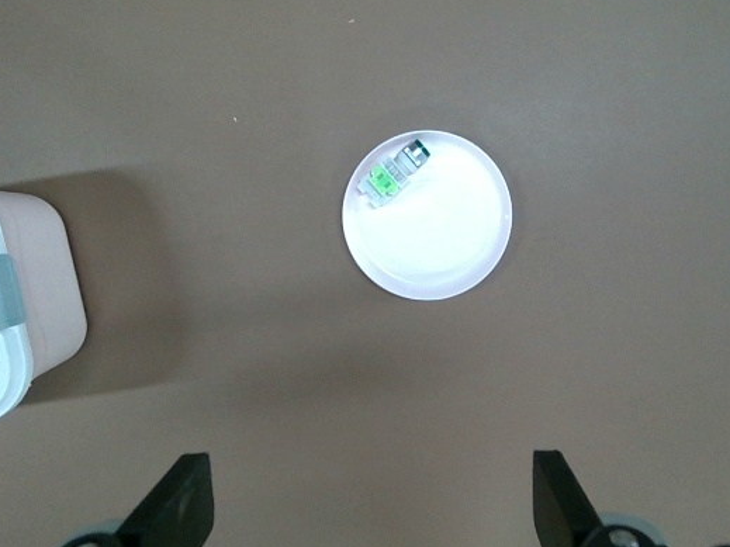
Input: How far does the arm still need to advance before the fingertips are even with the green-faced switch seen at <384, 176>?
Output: 42.7 centimetres
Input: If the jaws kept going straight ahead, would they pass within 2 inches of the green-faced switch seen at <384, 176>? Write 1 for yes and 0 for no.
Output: 0
